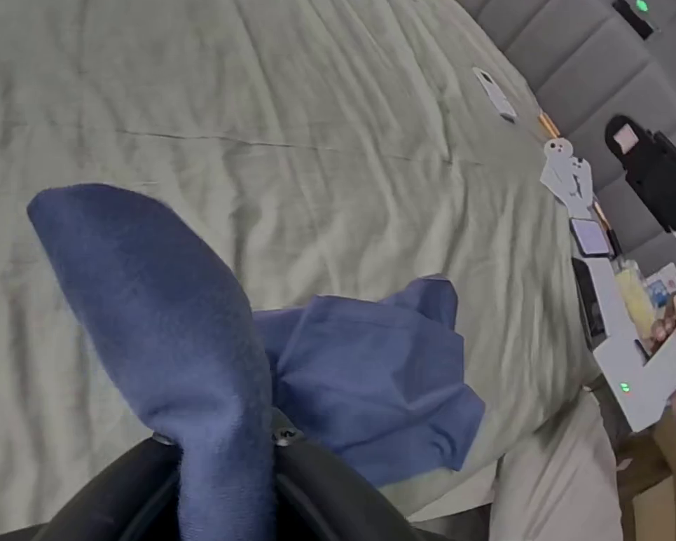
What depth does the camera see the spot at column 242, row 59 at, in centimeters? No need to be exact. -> around 43 centimeters
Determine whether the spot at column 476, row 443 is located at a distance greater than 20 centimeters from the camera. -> yes
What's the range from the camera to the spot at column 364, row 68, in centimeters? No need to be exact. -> around 56 centimeters
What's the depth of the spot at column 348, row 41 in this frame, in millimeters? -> around 581 millimeters
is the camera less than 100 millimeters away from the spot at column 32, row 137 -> no
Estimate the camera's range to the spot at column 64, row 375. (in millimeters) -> around 206 millimeters
